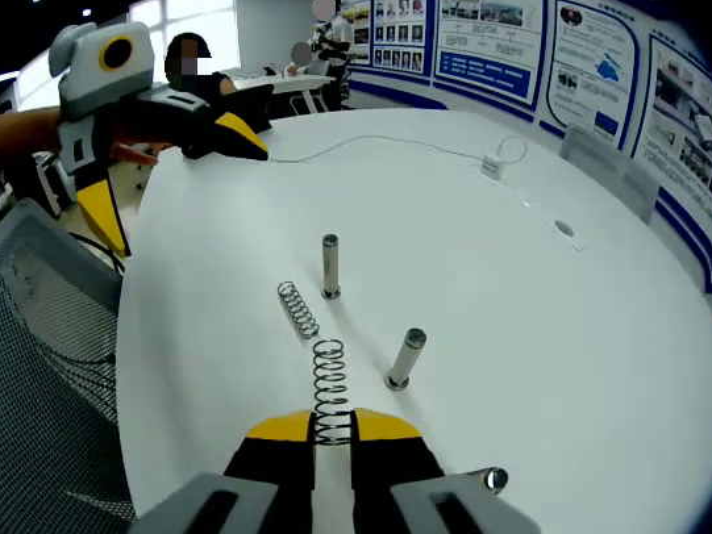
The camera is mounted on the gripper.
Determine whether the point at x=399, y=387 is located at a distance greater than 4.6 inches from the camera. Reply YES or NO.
YES
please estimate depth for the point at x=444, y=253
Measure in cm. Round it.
It's about 28 centimeters away.
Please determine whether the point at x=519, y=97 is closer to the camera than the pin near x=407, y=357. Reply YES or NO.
NO
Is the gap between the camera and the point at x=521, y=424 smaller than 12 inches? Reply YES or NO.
YES
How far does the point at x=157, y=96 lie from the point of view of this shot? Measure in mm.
The camera is 140 millimeters from the point at x=157, y=96.
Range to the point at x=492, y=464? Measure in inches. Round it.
That's 5 inches.
